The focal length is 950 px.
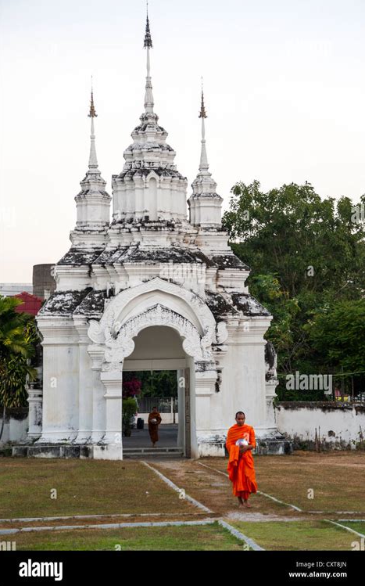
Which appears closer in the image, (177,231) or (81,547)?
(81,547)

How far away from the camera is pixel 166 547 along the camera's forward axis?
11.3 meters

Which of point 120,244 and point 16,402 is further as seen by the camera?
point 16,402

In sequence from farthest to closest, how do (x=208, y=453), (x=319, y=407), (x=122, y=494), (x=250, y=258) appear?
(x=250, y=258) → (x=319, y=407) → (x=208, y=453) → (x=122, y=494)

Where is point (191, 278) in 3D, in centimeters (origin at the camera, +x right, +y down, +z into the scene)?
(25, -38, 2576)

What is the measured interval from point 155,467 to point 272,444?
4537mm

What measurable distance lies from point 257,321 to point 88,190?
6.98 m

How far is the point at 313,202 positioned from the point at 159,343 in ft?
75.8

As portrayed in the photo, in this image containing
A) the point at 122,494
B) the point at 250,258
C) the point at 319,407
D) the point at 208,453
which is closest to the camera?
the point at 122,494

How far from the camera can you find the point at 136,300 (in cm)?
2517

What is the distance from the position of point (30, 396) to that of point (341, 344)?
667 inches

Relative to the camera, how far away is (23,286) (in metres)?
78.2

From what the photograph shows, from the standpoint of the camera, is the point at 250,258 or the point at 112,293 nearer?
the point at 112,293

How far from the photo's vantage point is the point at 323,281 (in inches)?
1940

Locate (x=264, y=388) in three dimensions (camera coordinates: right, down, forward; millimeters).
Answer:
(2306, 2679, 26832)

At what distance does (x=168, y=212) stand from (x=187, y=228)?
0.73 meters

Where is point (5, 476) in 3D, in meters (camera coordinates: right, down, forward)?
(-3.86, 3.98, 20.77)

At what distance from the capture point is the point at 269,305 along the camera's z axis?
45.1m

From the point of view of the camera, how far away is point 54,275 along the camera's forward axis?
28141 mm

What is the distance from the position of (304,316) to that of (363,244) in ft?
18.6

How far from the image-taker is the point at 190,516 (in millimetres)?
14091

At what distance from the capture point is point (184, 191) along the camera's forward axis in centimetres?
2829

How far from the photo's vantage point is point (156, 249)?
2642 centimetres
